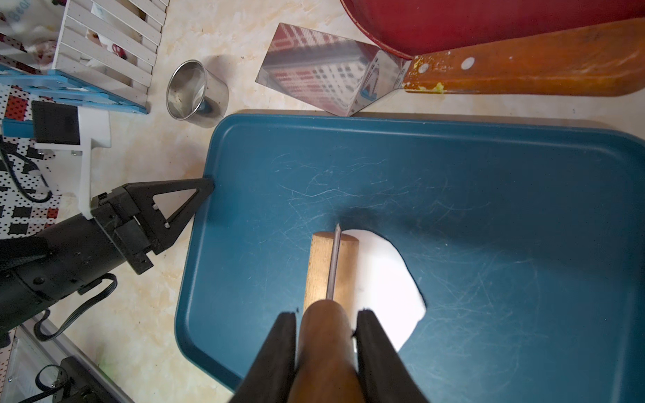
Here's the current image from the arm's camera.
Query: Guess how far point [263, 278] is from the lens. I need it in centimetres. Reply in plain English.
Result: The depth is 23.6 cm.
Query: Find the distance between the dough @ [385, 280] and the wooden roller @ [318, 266]. I need it in centimetres. Reply in plain English.
Result: About 6.5 cm apart.
Query: Work out how far point [200, 10] is from point [263, 278]. I need it in centimetres. Reply in plain English.
Result: approx 34.9 cm
Query: What's the as-the-crow-flies distance from point [149, 281] to point [190, 305] (centimetres)? Reply in plain English.
Result: Around 8.7 cm.
Query: How far is point [329, 152] located from point [325, 215] (centimetres)? Reply in plain English.
Result: My estimate is 5.6 cm.
